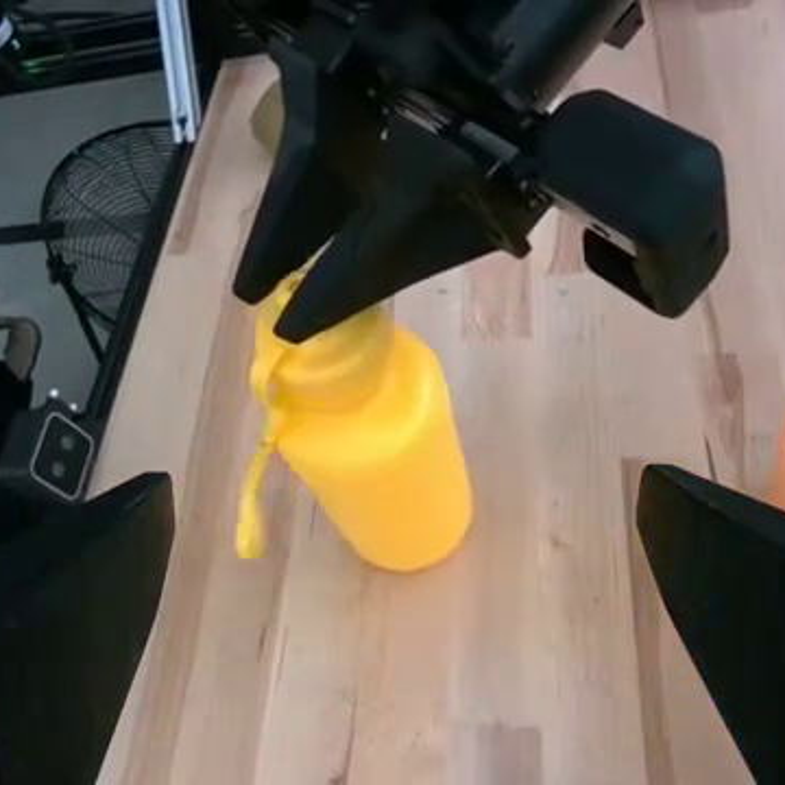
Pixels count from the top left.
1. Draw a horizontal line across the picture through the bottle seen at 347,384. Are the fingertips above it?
No
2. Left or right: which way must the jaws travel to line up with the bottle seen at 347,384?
Left
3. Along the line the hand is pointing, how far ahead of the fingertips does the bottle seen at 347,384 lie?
13.1 cm
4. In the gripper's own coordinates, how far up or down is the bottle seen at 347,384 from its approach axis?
Down by 2.9 cm
